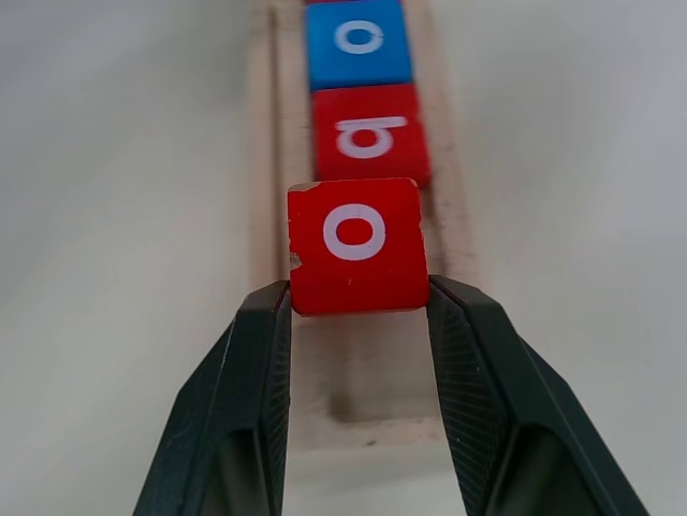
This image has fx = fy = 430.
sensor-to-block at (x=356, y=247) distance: 0.095 meters
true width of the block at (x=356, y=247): 0.030 meters
